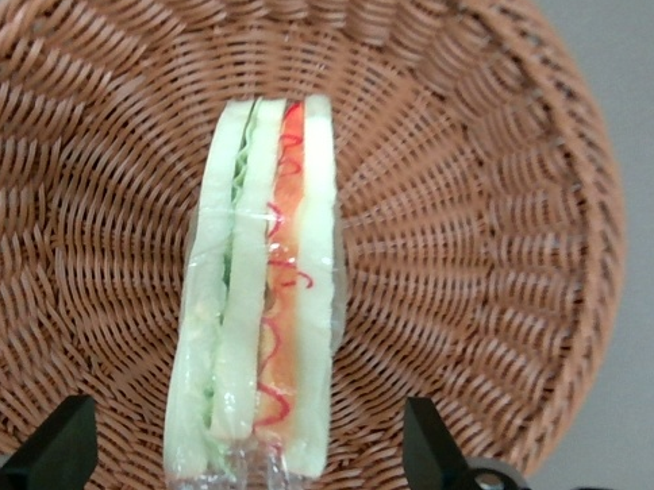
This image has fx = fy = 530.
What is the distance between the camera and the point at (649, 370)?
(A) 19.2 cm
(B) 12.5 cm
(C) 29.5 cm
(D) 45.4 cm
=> C
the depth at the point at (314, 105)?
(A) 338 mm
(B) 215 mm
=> B
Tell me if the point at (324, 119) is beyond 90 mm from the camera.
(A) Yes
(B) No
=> A
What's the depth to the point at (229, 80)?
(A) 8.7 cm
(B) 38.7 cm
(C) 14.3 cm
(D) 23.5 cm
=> D
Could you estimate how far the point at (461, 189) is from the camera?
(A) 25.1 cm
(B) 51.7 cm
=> A
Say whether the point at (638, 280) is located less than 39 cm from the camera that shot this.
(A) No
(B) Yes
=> B
